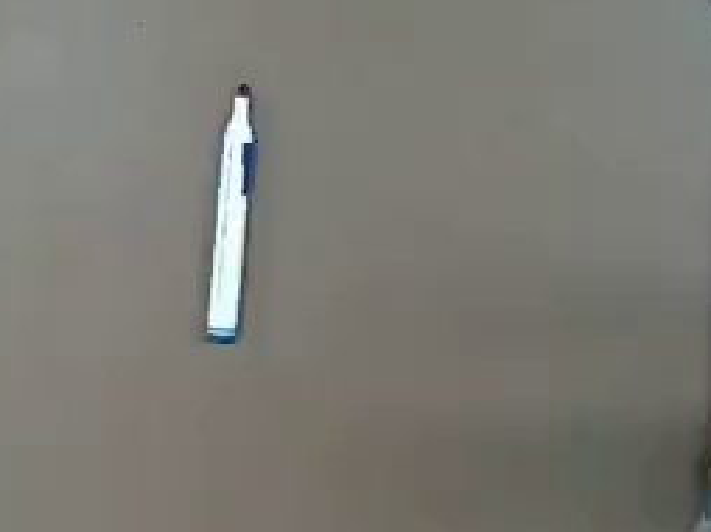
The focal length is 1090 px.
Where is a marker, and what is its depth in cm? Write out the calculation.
Position in the image: (239, 138)
Edges: (221, 343), (243, 86)
Apparent size = √((243 − 221)² + (343 − 86)²) = 258 px
True size ≈ 13.6 cm
Depth = focal length × true size / apparent size = 1090 × 13.6 / 258 = 57.5 cm
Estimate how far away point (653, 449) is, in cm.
59.0
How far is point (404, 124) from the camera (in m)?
0.58
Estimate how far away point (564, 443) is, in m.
0.59
